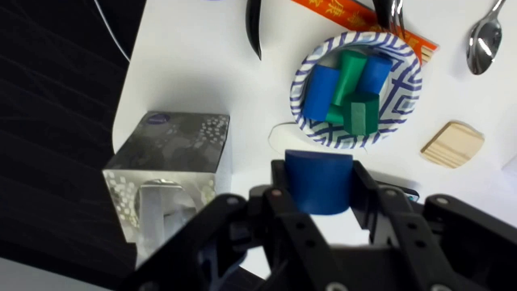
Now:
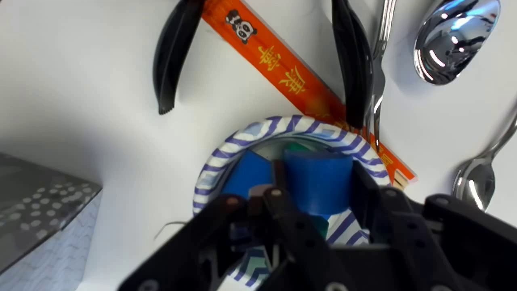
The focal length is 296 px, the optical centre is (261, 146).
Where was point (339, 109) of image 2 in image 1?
[372, 16]
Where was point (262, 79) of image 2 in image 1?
[313, 13]
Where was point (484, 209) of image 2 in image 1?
[492, 56]
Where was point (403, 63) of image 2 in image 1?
out of view
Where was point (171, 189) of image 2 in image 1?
[271, 105]
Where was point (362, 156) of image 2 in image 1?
[393, 45]
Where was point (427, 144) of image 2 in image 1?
[443, 20]
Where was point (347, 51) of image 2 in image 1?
out of view
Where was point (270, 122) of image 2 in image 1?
[328, 43]
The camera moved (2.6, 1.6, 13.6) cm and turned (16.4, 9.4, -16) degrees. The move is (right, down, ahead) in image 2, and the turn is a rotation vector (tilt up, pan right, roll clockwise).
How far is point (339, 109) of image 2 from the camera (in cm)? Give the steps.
In image 1: (372, 16)
Lens distortion: small
With the camera's turn undone = (372, 16) rotated by (-16.4, -9.4, 16) degrees = (331, 136)
Parallax in y = 136 − 109 = 27 px
Pixels from centre = 136 − 146 = -10 px
Depth = (focal length × move down − pixels from centre × move ahead) / parallax = (296 × 1.6 − (-10) × 13.6) / 27 = (473.6 − (-136)) / 27 = 609.6 / 27 = 22.6 cm
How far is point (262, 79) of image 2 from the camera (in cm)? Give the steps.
In image 1: (313, 13)
Lens distortion: small
With the camera's turn undone = (313, 13) rotated by (-16.4, -9.4, 16) degrees = (282, 117)
Parallax in y = 117 − 79 = 38 px
Pixels from centre = 117 − 146 = -29 px
Depth = (focal length × move down − pixels from centre × move ahead) / parallax = (296 × 1.6 − (-29) × 13.6) / 38 = (473.6 − (-394.4)) / 38 = 868 / 38 = 22.8 cm
